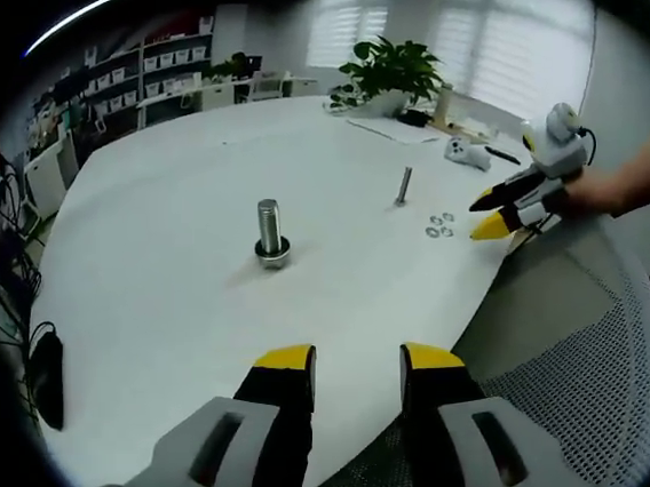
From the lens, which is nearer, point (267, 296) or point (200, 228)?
point (267, 296)

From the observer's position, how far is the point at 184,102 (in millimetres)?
3412

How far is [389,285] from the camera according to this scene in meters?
0.23

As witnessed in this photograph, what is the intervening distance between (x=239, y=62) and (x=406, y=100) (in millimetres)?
3371

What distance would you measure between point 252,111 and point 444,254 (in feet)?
2.90

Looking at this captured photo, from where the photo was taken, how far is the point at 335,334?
191mm

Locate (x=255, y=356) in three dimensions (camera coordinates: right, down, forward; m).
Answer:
(-0.057, 0.088, 0.172)

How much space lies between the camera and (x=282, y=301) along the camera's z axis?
214mm

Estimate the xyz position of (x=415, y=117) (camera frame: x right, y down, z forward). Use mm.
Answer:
(345, -499, 809)

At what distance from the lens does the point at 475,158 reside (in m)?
0.52

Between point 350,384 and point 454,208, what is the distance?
323mm

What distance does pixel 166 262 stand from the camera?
237 mm

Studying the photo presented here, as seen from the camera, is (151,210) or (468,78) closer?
(151,210)

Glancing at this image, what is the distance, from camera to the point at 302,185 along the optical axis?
372 mm

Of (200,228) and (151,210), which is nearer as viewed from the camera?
(200,228)

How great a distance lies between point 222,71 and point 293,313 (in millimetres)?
3709

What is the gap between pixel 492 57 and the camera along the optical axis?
1352mm

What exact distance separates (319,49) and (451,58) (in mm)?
2160

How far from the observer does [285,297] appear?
21.7cm

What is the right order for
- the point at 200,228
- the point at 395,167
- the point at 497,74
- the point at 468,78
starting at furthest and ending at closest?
the point at 468,78, the point at 497,74, the point at 395,167, the point at 200,228

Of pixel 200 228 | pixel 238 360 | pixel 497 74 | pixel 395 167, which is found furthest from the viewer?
pixel 497 74

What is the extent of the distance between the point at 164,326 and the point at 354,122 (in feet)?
2.45

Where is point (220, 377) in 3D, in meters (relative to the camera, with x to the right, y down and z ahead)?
(-0.084, 0.102, 0.154)
